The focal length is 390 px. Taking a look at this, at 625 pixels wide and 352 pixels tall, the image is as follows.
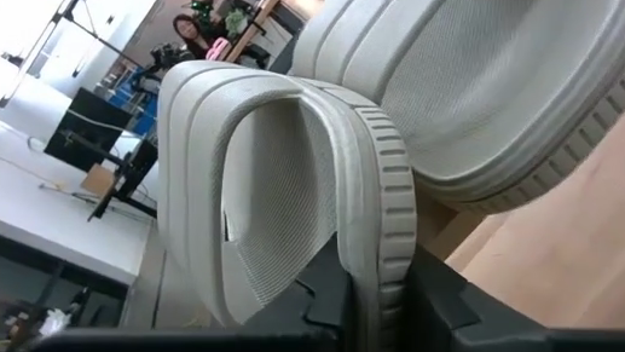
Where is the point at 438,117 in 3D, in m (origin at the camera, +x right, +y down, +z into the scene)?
(0.043, -0.020, 0.130)

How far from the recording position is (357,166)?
81 mm

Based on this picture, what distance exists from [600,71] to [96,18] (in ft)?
14.160

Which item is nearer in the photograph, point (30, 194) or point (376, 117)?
point (376, 117)

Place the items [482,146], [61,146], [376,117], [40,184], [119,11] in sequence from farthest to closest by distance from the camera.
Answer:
[40,184]
[119,11]
[61,146]
[482,146]
[376,117]

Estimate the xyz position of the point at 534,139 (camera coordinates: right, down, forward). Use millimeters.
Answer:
(61, -10, 103)

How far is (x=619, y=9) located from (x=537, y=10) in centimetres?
2.5

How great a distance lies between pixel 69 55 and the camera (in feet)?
12.453

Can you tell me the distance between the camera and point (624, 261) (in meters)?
0.215

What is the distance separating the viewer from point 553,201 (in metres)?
0.272

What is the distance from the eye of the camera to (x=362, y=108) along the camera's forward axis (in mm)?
96

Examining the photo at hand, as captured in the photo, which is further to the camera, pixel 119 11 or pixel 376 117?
pixel 119 11

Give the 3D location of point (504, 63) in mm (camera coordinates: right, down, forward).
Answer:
(62, -36, 123)

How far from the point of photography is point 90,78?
3.869 m

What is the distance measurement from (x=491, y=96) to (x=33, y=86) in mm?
4680

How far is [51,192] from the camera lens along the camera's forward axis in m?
4.068

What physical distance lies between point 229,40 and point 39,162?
2.664m

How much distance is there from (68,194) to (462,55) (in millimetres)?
4782

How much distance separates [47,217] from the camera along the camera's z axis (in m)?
3.897

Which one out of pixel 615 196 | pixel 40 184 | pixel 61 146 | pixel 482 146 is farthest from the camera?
pixel 40 184

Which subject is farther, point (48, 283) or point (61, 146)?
point (48, 283)

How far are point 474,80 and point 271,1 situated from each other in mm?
2761

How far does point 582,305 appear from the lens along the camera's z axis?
8.69 inches
